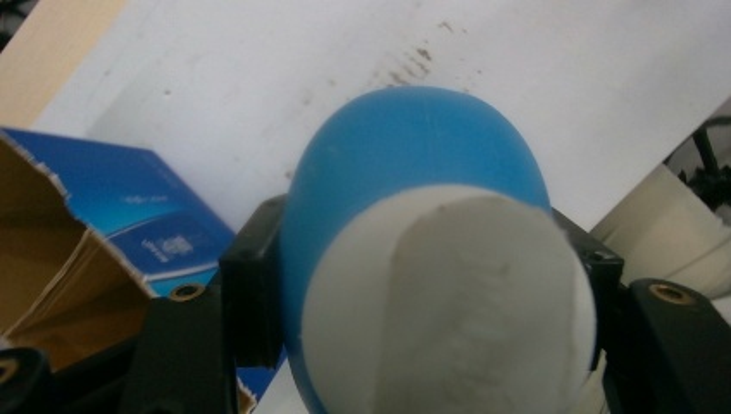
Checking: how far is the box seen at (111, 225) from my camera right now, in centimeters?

It's about 24.9 cm away.

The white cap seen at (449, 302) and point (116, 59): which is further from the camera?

Point (116, 59) sits farther back.

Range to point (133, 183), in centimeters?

Maybe 31.2 cm.

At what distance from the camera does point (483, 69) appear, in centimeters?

Somewhere near 36.1 cm.

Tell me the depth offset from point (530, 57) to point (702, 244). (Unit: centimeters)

Around 10.5 cm, I think.

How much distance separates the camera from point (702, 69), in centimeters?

Estimated at 34.7 cm.

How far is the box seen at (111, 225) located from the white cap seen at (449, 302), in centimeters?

They're about 26.4 cm apart.

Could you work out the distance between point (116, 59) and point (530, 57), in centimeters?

My estimate is 41.9 cm.

